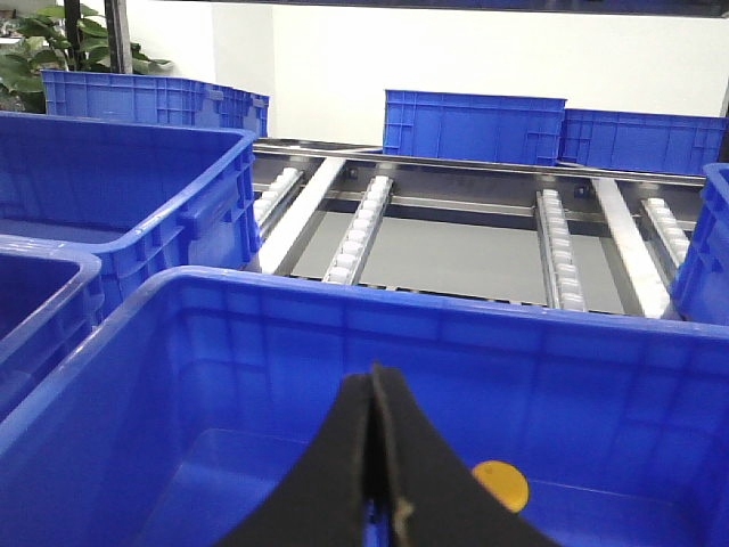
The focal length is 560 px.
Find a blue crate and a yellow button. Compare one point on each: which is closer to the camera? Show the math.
Blue crate: pixel (486, 128), depth ≈ 139.0 cm
Yellow button: pixel (499, 478), depth ≈ 36.4 cm
Compare the depths: 36.4 < 139.0
Answer: yellow button
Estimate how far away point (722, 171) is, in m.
0.622
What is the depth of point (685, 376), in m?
0.379
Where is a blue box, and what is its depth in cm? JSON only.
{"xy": [150, 198], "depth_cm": 78.2}
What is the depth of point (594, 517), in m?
0.426
